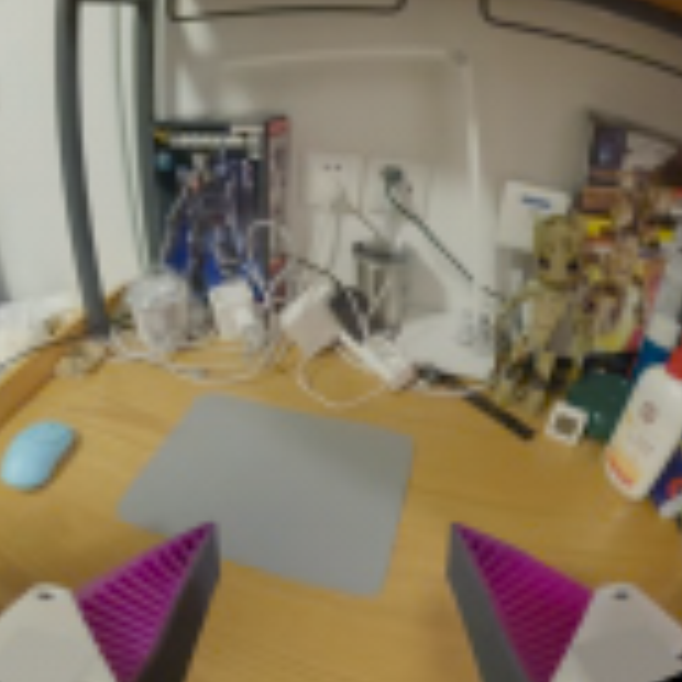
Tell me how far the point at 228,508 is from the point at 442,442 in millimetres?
247

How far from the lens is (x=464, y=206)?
2.143 feet

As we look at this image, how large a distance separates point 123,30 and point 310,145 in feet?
1.302

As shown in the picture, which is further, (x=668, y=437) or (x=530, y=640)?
(x=668, y=437)

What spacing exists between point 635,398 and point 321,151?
0.530 m

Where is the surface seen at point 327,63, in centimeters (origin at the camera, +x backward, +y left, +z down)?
(-59.6, 1.7, -39.0)

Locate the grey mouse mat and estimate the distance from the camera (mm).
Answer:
[277, 497], 449 mm

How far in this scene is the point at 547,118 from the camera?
1.818 feet

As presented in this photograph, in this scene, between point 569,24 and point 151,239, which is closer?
point 569,24

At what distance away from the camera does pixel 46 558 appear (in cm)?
35.1

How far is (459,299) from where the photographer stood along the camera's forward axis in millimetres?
731

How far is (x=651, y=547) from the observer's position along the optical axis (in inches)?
15.29

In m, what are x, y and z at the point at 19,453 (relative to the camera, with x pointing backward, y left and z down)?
(-0.423, 0.346, 0.121)

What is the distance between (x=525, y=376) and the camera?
582 mm

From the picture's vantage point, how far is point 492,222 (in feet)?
2.136

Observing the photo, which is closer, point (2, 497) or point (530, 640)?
point (530, 640)

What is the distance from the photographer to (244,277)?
714mm

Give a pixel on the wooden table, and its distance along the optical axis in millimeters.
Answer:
(41, 503), 406 millimeters

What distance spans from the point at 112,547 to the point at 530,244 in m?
0.607
